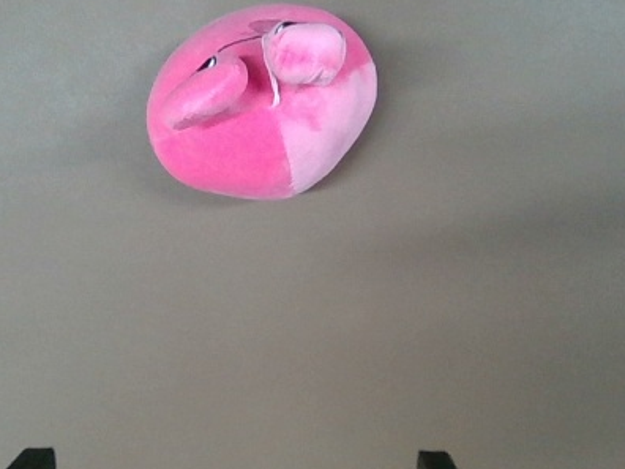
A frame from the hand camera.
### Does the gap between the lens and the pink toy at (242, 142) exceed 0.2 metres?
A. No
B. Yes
B

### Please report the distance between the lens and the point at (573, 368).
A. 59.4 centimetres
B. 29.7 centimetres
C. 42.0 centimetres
A

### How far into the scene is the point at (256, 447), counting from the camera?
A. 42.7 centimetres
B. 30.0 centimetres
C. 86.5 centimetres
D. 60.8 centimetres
D

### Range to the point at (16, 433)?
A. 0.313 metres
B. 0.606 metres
B

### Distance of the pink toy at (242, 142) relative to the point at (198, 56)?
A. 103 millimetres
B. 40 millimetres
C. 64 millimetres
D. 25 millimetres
C

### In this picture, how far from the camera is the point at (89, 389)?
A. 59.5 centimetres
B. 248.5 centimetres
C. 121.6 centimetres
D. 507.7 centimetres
A

